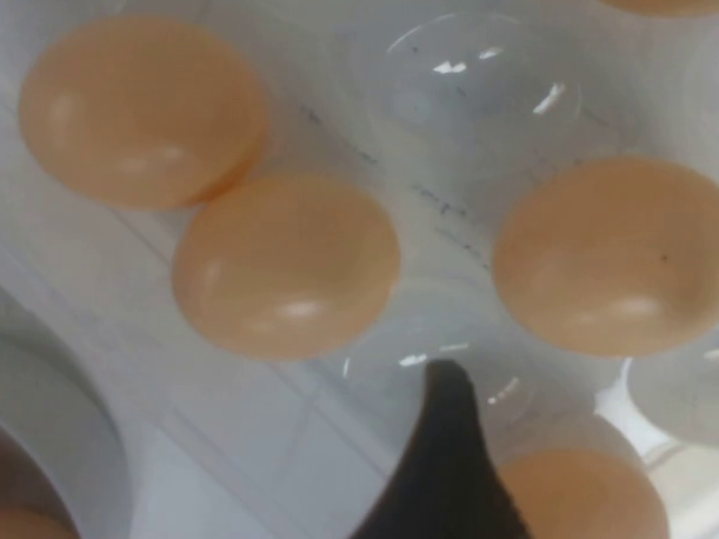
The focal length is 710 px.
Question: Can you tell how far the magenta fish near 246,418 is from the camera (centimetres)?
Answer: no magenta fish visible

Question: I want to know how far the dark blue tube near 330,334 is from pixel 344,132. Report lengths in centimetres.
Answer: not in this picture

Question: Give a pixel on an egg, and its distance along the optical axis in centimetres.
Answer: 581,504, 16.9 cm

